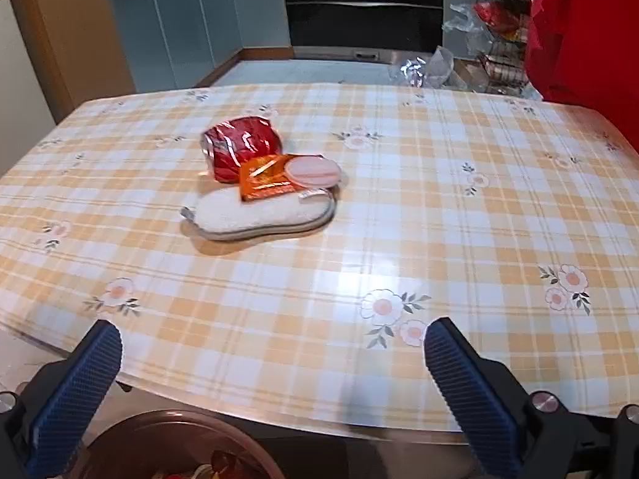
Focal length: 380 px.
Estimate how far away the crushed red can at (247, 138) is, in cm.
49.5
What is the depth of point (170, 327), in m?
0.34
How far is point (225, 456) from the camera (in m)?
0.41
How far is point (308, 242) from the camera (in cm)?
39.4
